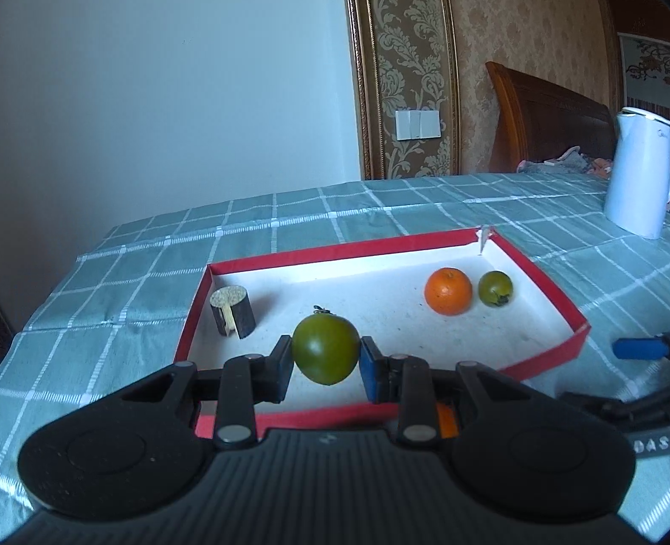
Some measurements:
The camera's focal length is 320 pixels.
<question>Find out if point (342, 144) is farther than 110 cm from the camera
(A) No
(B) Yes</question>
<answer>A</answer>
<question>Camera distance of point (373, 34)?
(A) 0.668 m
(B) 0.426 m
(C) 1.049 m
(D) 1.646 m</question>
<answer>A</answer>
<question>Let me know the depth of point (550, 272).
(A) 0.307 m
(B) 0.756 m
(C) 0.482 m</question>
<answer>A</answer>
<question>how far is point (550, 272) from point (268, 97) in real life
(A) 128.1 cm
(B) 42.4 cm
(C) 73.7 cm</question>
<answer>C</answer>
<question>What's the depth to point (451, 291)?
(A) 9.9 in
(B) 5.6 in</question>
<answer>A</answer>
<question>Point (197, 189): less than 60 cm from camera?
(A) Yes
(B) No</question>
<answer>B</answer>
